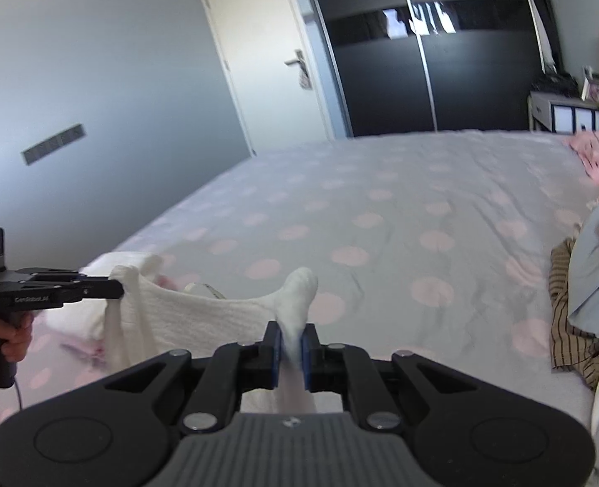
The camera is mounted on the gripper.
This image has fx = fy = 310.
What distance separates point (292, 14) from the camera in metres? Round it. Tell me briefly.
It's roughly 2.0 m from the lens.

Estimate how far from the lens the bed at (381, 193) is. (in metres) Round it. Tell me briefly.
Around 0.8 m.

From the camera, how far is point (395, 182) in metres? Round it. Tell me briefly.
It's about 0.8 m away.

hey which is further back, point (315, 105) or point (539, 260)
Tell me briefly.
I'd go with point (315, 105).

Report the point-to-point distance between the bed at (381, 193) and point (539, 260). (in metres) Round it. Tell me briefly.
Approximately 0.5 m.

